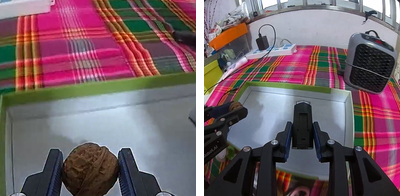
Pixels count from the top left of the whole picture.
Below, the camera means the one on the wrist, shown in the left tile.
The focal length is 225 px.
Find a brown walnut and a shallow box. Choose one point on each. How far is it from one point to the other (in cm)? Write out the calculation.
Brown walnut: at (90, 172), depth ≈ 10.1 cm
Shallow box: at (126, 91), depth ≈ 19.4 cm
Difference across the image ≈ 5.1 cm
Depth difference = 19.4 − 10.1 = 9.3 cm
Straight-line distance = √(difference across the image² + depth difference²) = √(5.1² + 9.3²) = 10.6 cm
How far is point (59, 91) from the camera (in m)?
0.177
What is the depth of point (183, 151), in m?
0.179
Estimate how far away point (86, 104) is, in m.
0.195
